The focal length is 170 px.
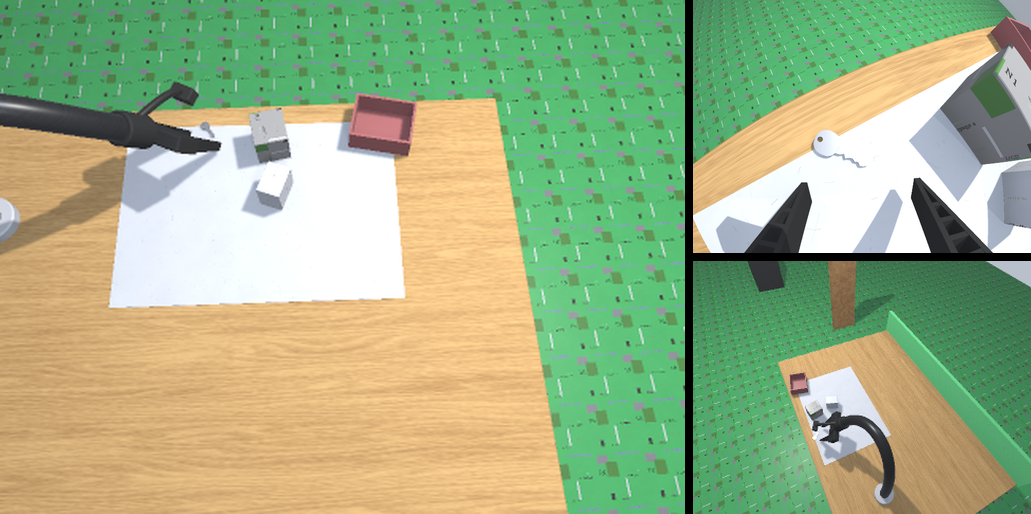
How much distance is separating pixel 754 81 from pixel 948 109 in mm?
1203

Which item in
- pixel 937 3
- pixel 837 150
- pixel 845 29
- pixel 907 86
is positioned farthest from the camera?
pixel 937 3

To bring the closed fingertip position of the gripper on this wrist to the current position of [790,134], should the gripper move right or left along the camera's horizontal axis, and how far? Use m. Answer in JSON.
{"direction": "left", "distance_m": 0.054}

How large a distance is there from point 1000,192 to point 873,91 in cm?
17.7

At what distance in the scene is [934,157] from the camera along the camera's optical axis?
0.431ft

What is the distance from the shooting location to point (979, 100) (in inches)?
3.94

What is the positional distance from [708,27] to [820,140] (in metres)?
2.130

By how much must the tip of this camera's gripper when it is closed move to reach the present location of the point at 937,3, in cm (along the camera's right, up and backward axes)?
(90.9, 152.3, -140.1)

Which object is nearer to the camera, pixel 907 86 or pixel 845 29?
pixel 907 86

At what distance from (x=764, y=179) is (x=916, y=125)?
0.128 m

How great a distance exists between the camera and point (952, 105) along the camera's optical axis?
126 millimetres

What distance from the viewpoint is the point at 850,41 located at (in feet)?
3.769

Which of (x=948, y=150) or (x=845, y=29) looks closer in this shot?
(x=948, y=150)

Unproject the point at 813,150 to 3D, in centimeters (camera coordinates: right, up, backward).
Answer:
(-3.6, -1.8, -11.9)

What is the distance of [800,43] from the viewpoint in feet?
3.578

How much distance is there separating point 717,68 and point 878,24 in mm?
1383

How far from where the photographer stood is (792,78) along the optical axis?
3.331ft

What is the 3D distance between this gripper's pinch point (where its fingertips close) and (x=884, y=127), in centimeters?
5.3

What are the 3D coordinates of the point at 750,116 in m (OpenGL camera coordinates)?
(-0.707, 0.062, -0.915)

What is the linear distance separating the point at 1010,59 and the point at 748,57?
1424mm

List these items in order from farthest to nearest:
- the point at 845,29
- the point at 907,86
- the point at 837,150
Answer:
the point at 845,29 > the point at 907,86 > the point at 837,150

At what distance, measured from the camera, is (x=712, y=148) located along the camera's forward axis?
2.687ft

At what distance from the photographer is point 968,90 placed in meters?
0.104

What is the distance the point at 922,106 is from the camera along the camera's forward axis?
14.1 centimetres

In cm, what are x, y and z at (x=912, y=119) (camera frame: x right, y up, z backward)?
(4.2, 0.5, -13.7)
